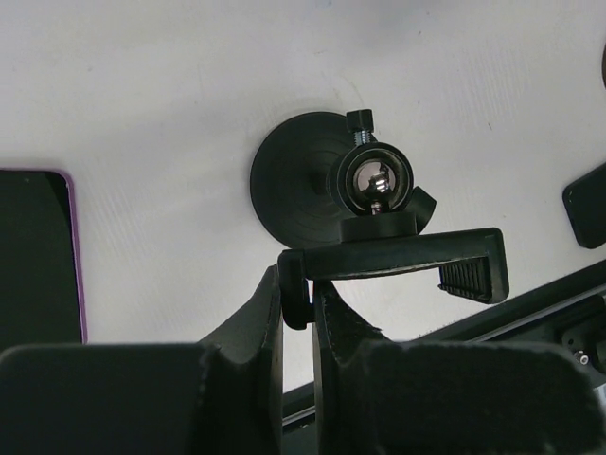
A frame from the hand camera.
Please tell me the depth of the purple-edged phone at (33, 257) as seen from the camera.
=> 27.3 cm
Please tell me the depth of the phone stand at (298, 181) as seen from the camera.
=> 28.7 cm
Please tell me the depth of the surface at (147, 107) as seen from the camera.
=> 27.4 cm
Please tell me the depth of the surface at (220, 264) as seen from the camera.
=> 30.5 cm
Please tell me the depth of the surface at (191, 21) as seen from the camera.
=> 26.8 cm
